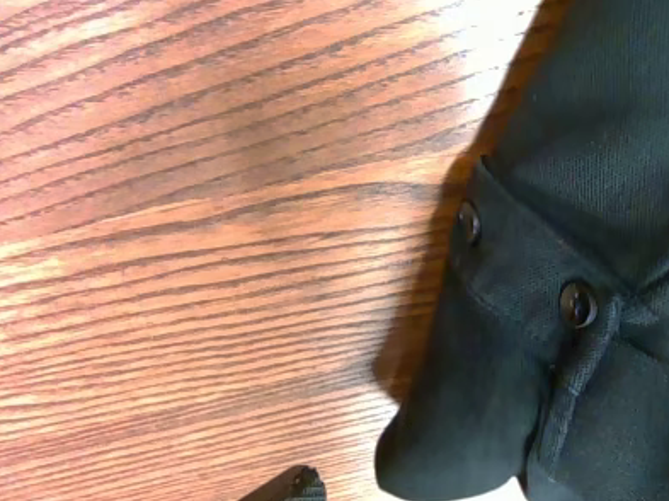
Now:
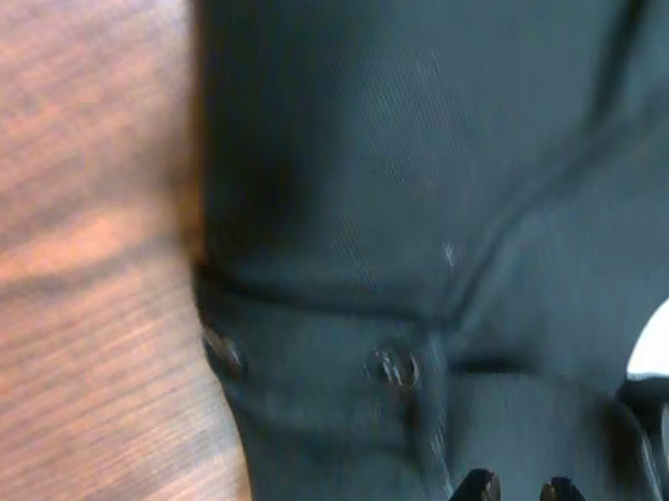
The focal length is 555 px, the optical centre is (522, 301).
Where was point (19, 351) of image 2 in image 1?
[377, 234]
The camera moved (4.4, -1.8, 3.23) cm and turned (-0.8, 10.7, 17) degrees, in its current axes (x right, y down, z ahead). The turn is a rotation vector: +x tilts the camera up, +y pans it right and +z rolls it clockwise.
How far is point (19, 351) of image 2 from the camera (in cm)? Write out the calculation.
In image 1: (377, 234)
Lens distortion: too large to triangulate
Depth by eye ≈ 14.4 cm
